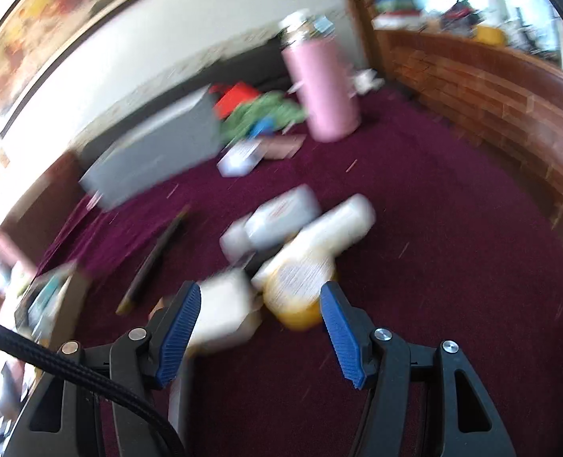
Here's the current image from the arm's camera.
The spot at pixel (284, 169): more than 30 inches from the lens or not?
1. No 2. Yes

1

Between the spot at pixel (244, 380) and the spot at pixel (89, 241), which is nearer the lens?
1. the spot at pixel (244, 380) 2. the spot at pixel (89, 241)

1

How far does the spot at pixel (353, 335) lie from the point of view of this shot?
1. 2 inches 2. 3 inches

2

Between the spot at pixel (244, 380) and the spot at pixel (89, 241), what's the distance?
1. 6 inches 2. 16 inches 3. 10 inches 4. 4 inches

2

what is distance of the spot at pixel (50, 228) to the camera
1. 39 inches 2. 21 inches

1

